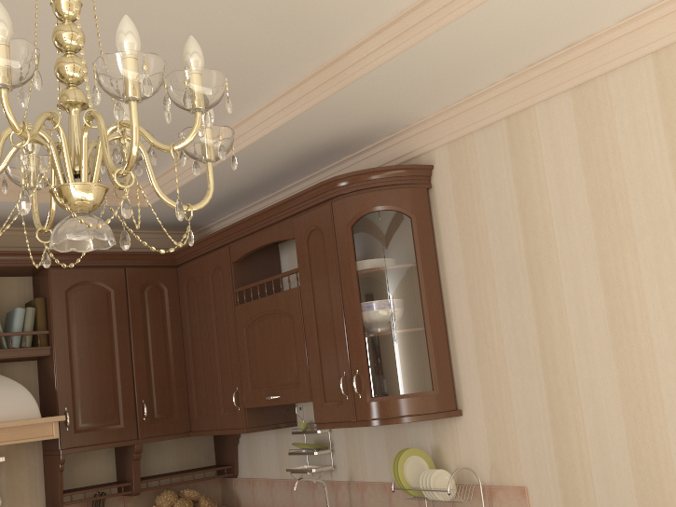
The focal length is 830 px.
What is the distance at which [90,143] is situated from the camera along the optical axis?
4.50ft

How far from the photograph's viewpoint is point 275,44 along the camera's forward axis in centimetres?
276

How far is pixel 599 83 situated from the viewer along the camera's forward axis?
9.03 ft

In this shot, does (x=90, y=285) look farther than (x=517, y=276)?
Yes

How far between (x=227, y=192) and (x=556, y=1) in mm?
2191

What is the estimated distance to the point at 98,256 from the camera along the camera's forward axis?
439 cm

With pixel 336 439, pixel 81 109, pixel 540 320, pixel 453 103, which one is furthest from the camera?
pixel 336 439

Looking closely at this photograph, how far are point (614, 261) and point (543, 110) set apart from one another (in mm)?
616

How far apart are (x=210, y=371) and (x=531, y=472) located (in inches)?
76.6

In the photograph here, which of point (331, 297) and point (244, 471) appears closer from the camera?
point (331, 297)

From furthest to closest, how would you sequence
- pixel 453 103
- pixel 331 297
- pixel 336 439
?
pixel 336 439, pixel 331 297, pixel 453 103

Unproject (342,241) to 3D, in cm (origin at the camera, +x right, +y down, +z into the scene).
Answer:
(2, -5, 341)

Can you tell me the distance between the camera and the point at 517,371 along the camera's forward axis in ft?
9.95

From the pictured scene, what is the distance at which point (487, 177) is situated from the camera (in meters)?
3.16

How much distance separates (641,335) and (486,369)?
70cm

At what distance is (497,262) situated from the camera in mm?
3116

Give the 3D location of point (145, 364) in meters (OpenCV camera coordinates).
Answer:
(-1.03, 0.60, 4.45)

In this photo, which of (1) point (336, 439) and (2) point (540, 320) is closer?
(2) point (540, 320)

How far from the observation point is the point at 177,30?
2.58 m

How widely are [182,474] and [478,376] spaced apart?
207 centimetres

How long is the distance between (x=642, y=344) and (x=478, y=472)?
91 centimetres

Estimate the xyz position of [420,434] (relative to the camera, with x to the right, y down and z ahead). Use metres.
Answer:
(0.35, 0.76, 3.46)

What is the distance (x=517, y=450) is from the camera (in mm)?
3033
